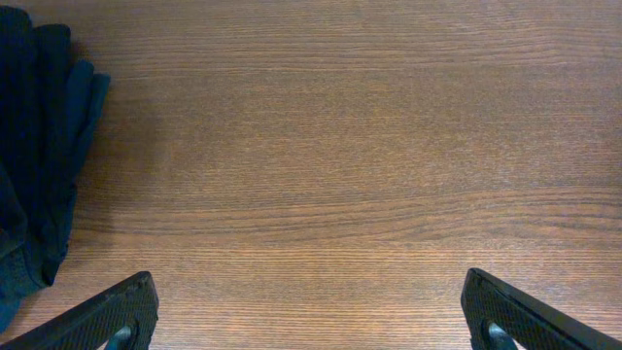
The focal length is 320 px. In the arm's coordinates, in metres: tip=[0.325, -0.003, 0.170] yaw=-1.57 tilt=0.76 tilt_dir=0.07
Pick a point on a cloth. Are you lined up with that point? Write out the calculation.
Cloth: pixel (52, 92)
Where the gripper would land if lowered vertically: (324, 279)
Error right in the picture: about -0.242 m
Error up in the picture: about 0.155 m
Picture right, in the arm's axes = (cos(yaw), sin(yaw)) = (cos(-1.57), sin(-1.57)) = (0.001, -1.000)
Picture up, in the arm's axes = (-sin(yaw), cos(yaw)) = (1.000, 0.001)
Move = error right * picture right + error up * picture up = -0.242 * (0.001, -1.000) + 0.155 * (1.000, 0.001) = (0.155, 0.242) m
New position = tip + move = (0.325, -0.003) + (0.155, 0.242) = (0.480, 0.239) m
Distance to move = sqrt(0.155^2 + 0.242^2) = 0.287 m
Lined up (within 0.02 m)? 0.287 >= 0.02, so no
